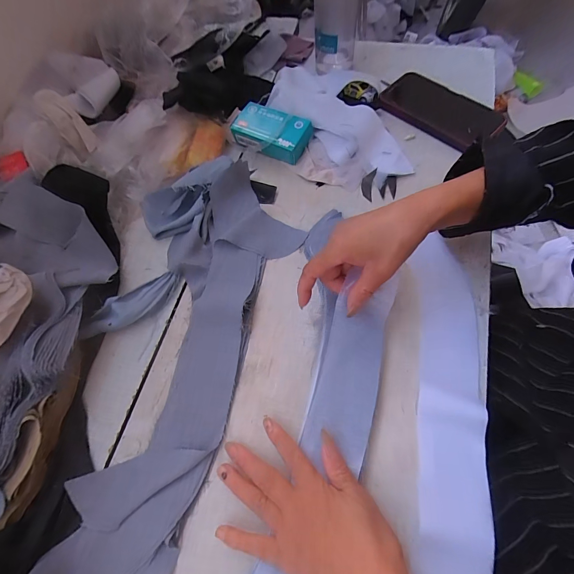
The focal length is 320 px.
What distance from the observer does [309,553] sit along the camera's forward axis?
9.46 inches

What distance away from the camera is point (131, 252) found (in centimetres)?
42.1

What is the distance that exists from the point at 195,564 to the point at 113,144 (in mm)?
473

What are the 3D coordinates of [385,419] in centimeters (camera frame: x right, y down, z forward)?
(9.5, 12.8, 31.3)

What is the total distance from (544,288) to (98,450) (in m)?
0.876

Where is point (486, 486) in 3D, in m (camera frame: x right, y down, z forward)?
(0.170, 0.170, 0.276)

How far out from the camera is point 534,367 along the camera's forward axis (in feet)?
1.187

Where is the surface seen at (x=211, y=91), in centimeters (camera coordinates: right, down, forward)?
(-10.6, -27.2, 45.1)

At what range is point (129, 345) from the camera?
0.365 m

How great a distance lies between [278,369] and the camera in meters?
0.340

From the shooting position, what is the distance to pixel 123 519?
0.290 metres

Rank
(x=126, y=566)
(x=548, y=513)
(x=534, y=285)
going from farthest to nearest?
(x=534, y=285)
(x=548, y=513)
(x=126, y=566)

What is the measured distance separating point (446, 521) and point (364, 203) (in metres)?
0.341

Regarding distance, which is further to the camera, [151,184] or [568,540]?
[151,184]

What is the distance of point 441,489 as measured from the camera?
282mm

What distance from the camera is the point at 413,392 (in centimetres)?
31.7

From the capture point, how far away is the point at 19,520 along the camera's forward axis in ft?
0.923

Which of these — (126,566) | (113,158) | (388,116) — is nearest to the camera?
(126,566)

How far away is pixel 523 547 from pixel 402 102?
0.554 metres

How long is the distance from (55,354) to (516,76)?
1.444 m

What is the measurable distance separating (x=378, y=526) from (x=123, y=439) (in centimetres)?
25.0

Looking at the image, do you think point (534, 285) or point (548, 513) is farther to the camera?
point (534, 285)
